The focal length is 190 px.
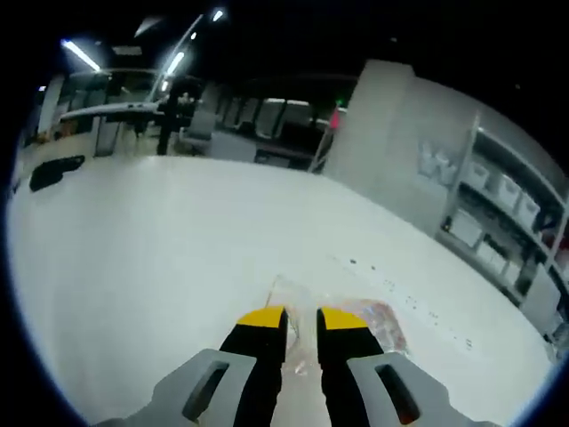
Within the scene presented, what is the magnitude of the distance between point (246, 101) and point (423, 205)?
413.1 centimetres

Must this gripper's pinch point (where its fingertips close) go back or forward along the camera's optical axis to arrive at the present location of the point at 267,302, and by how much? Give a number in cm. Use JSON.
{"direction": "forward", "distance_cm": 2.3}

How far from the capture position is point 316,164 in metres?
2.678

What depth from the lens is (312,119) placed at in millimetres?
3055

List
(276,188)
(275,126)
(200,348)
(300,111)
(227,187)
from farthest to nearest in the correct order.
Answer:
1. (275,126)
2. (300,111)
3. (276,188)
4. (227,187)
5. (200,348)

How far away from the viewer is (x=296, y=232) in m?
0.290

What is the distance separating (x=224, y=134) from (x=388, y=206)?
2381 millimetres

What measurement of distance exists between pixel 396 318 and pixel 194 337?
7.98 inches

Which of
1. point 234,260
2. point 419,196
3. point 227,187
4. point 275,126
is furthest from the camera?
point 275,126

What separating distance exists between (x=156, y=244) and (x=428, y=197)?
8.328ft

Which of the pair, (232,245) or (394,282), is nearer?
(232,245)

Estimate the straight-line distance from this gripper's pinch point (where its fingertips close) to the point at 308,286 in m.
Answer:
0.063

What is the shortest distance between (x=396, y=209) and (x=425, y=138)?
3.480 feet

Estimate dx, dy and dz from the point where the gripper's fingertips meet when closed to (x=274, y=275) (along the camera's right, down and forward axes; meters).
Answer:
(-0.034, 0.001, 0.059)

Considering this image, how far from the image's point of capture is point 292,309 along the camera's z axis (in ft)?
0.499

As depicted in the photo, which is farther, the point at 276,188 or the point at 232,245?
the point at 276,188

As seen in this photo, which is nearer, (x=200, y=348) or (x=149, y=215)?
(x=200, y=348)

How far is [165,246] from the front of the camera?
0.156 metres

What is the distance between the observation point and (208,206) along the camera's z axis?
0.263 m

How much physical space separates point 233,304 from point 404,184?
8.298 ft

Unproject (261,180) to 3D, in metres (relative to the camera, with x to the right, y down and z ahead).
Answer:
(-0.093, -0.109, 0.497)

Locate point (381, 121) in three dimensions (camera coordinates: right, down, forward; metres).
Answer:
(1.216, -1.407, 2.219)

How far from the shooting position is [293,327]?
0.134 meters

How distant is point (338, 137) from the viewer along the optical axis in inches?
105.31

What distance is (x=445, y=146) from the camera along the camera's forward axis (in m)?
1.693

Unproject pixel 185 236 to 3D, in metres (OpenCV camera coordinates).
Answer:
(-0.124, 0.018, 0.184)

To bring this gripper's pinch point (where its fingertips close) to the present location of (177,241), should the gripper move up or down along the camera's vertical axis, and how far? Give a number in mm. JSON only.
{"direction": "up", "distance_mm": 33}
